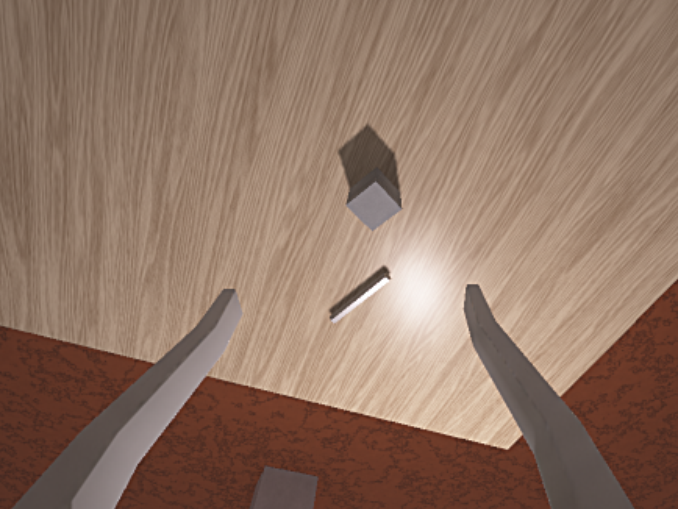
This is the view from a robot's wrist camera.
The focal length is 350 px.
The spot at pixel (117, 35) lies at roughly 0.22 m from the camera.
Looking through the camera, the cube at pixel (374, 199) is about 0.23 m away.
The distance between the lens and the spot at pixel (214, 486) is 2.35 m.
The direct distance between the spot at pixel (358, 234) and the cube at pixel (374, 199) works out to 0.05 m.
